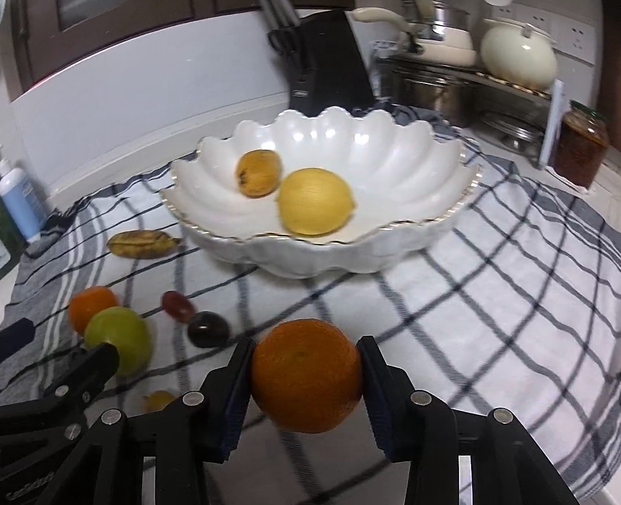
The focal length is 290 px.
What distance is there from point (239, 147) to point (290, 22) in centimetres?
25.3

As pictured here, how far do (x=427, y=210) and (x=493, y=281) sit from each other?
0.293 ft

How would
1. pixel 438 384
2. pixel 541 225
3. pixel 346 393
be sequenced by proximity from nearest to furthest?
1. pixel 346 393
2. pixel 438 384
3. pixel 541 225

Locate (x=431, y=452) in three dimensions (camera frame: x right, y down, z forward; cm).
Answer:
(2.9, 4.6, 5.0)

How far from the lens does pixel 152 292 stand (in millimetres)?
219

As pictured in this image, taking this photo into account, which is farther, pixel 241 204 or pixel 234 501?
pixel 241 204

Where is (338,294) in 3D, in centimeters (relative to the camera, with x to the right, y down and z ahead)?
(2.0, 3.0, 20.6)

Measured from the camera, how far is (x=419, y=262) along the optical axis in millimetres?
225

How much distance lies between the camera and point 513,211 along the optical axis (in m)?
0.272

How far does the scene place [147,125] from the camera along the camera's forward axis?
16.43 inches

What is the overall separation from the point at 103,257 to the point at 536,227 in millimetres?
489

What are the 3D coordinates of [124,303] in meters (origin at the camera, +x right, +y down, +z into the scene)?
(-0.164, 0.043, 0.213)

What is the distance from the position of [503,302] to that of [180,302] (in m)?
0.246

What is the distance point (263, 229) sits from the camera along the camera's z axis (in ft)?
0.842

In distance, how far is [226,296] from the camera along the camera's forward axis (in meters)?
0.212

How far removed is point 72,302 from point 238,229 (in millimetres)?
163

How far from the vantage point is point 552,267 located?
0.205 m

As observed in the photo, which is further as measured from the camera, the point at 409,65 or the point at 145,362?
the point at 409,65

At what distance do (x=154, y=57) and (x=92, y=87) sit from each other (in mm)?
118

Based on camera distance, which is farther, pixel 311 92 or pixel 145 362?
pixel 311 92

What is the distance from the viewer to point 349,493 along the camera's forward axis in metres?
0.106

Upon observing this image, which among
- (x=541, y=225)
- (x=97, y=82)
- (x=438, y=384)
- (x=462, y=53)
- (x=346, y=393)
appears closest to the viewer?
(x=346, y=393)

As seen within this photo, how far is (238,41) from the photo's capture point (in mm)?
414
